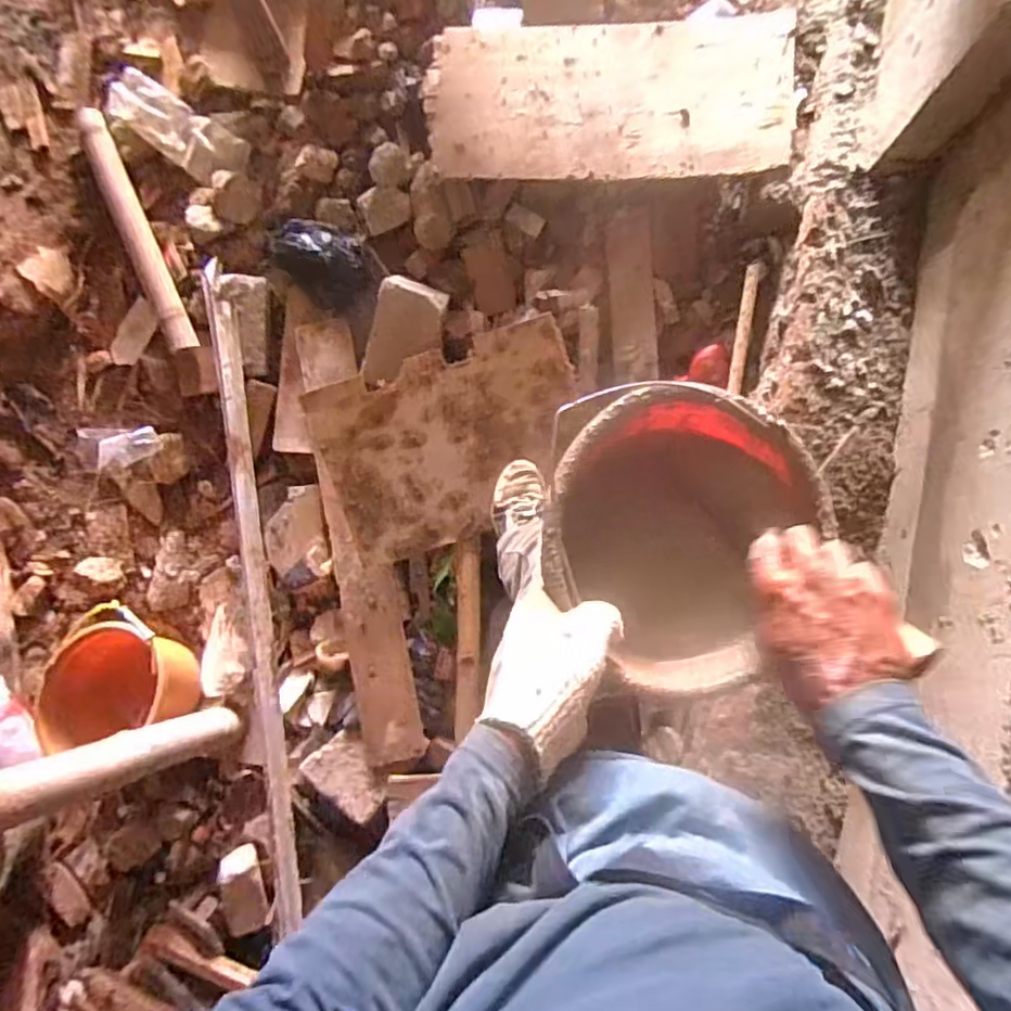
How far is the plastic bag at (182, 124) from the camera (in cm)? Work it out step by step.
Edges: (109, 83), (244, 171)
True span ≈ 33.7 cm
Span in pixels = √((244 - 109)² + (171 - 83)²) = 161 px
Focal length ≈ 670 px
Depth = focal length · true span / span in pixels = 670 · 33.7 / 161 = 140.2 cm
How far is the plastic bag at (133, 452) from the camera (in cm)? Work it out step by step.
Edges: (76, 443), (188, 461)
True span ≈ 24.4 cm
Span in pixels = √((188 - 76)² + (461 - 443)²) = 113 px
Depth = focal length · true span / span in pixels = 670 · 24.4 / 113 = 144.7 cm
